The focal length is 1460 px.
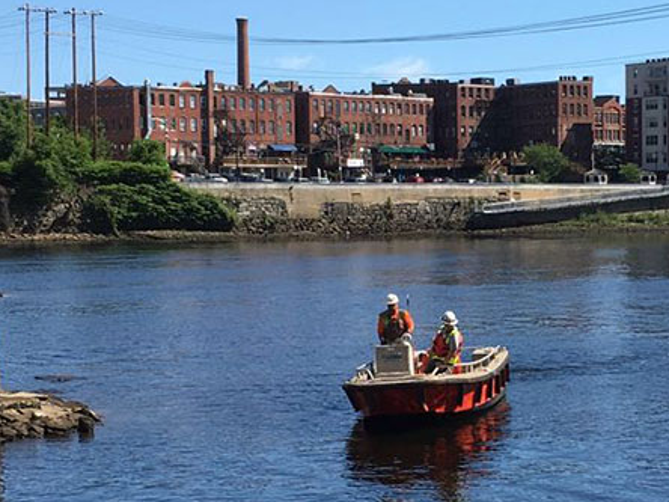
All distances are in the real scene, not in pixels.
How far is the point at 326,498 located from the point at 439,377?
6.83 metres

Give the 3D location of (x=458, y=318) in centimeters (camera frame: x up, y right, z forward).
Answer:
(-262, 480, 5679)

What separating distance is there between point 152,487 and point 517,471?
6890 mm

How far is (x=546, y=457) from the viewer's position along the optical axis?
28.7 m

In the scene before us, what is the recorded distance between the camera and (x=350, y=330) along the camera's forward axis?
52801 millimetres

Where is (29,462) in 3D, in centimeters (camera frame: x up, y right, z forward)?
(-379, -547, 2597)

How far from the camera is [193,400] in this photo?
35903 mm

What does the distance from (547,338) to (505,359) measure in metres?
14.6

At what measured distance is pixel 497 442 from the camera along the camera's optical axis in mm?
30293

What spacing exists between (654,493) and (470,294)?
141 ft

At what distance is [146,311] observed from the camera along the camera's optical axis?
6006cm

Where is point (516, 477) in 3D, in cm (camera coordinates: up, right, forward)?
(-413, 331, 2687)

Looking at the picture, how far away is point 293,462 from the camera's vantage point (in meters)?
28.1

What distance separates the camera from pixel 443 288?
72.5m

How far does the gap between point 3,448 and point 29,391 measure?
9.78 meters

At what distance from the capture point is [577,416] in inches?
1327

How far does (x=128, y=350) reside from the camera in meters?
46.5

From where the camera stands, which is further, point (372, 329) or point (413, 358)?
point (372, 329)

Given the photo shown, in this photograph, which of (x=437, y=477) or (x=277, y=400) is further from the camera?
(x=277, y=400)

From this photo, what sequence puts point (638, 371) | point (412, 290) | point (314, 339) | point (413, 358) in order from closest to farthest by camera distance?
point (413, 358), point (638, 371), point (314, 339), point (412, 290)

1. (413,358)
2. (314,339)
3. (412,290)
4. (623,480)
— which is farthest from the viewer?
(412,290)

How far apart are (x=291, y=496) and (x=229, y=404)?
34.3 feet

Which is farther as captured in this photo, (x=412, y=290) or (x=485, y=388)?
(x=412, y=290)
